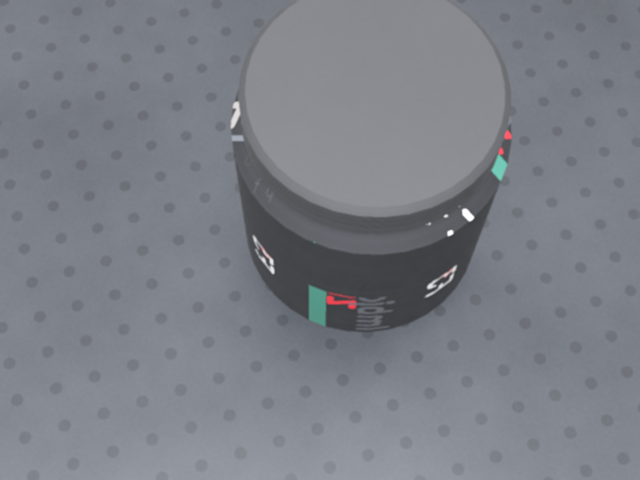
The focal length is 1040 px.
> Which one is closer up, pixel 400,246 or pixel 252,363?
pixel 400,246
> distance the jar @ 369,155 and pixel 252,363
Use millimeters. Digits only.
107
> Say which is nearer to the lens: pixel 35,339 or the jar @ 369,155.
jar @ 369,155
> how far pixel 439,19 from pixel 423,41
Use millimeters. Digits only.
9
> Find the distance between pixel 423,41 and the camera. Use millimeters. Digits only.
286
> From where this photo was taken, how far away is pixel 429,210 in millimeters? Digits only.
270
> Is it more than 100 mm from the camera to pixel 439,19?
yes
